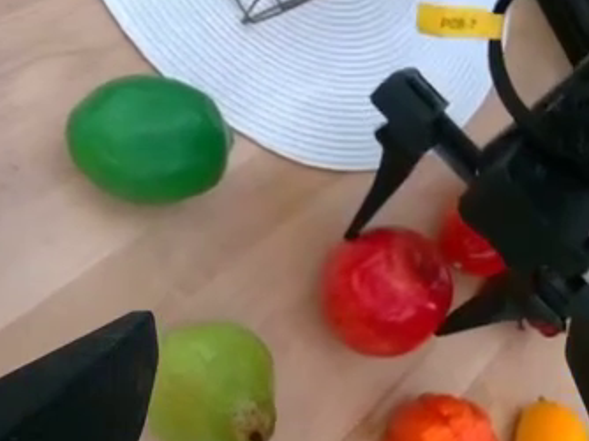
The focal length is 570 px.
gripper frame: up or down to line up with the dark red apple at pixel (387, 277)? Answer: down
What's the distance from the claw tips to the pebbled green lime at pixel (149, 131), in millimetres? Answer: ~207 mm
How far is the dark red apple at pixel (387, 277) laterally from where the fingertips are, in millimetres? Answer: 35 mm right
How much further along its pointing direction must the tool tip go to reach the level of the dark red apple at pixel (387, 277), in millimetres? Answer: ~205 mm
